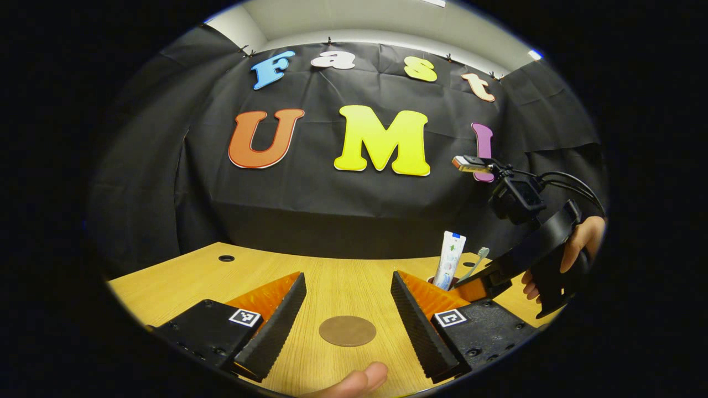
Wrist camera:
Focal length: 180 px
From the look of it, the coaster at (347, 330) is 20.8 centimetres from the camera.
The surface at (464, 110) lies at roughly 59.3 centimetres from the camera.
The scene depth at the surface at (229, 262) is 38.0 centimetres.
